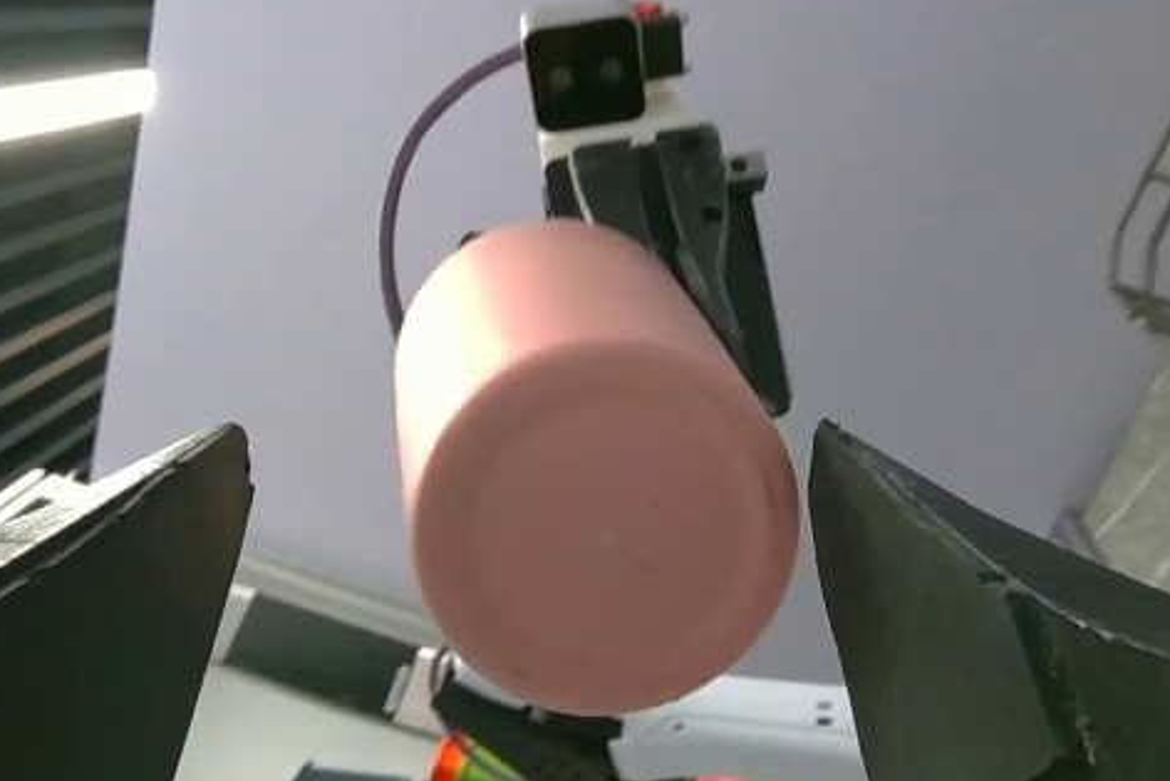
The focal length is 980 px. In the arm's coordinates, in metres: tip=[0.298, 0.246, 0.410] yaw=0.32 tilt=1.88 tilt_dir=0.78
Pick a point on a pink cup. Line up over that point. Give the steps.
Pink cup: pixel (603, 492)
Going straight down, the gripper lands at: (538, 450)
Error right in the image: about -0.003 m
Error up in the image: about 0.001 m
Image right, in the arm's axes = (cos(yaw), sin(yaw)) = (cos(0.32), sin(0.32)) = (0.949, 0.315)
Image up, in the arm's axes = (-sin(yaw), cos(yaw)) = (-0.315, 0.949)
Move = error right * image right + error up * image up = -0.003 * (0.949, 0.315) + 0.001 * (-0.315, 0.949) = (-0.003, 0.000) m
Goal = tip + move = (0.298, 0.246) + (-0.003, 0.000) = (0.295, 0.246) m
Length of the move = sqrt((-0.003)^2 + 0.000^2) = 0.003 m
Lined up already (within 0.02 m)? 0.003 < 0.02, so yes
